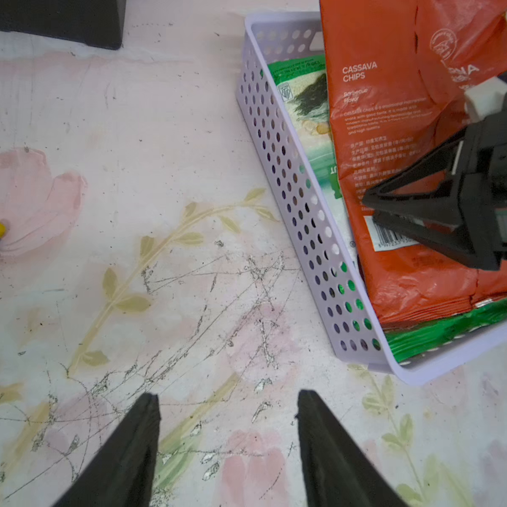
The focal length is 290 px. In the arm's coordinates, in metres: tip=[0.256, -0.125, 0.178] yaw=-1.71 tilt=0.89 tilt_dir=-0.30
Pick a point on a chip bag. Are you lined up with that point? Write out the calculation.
Chip bag: pixel (409, 51)
Going straight down, the gripper lands at: (192, 389)
Error right in the image ≈ 0.171 m
Error up in the image ≈ 0.258 m
Image right, in the arm's axes = (cos(yaw), sin(yaw)) = (cos(-1.71), sin(-1.71)) = (-0.139, -0.990)
Image up, in the arm's axes = (-sin(yaw), cos(yaw)) = (0.990, -0.139)
Move = error right × image right + error up × image up = 0.171 × (-0.139, -0.990) + 0.258 × (0.990, -0.139) = (0.232, -0.205) m
New position = tip + move = (0.256, -0.125) + (0.232, -0.205) = (0.488, -0.330) m
Length of the move = √(0.232² + (-0.205)²) = 0.310 m
Lined up (within 0.02 m)? 0.310 ≥ 0.02, so no
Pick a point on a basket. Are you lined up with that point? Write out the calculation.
Basket: pixel (282, 36)
Going straight down, the gripper lands at: (192, 389)
Error right in the image ≈ 0.077 m
Error up in the image ≈ 0.331 m
Image right, in the arm's axes = (cos(yaw), sin(yaw)) = (cos(-1.71), sin(-1.71)) = (-0.139, -0.990)
Image up, in the arm's axes = (-sin(yaw), cos(yaw)) = (0.990, -0.139)
Move = error right × image right + error up × image up = 0.077 × (-0.139, -0.990) + 0.331 × (0.990, -0.139) = (0.317, -0.122) m
New position = tip + move = (0.256, -0.125) + (0.317, -0.122) = (0.573, -0.247) m
Length of the move = √(0.317² + (-0.122)²) = 0.340 m
Lined up (within 0.02 m)? 0.340 ≥ 0.02, so no
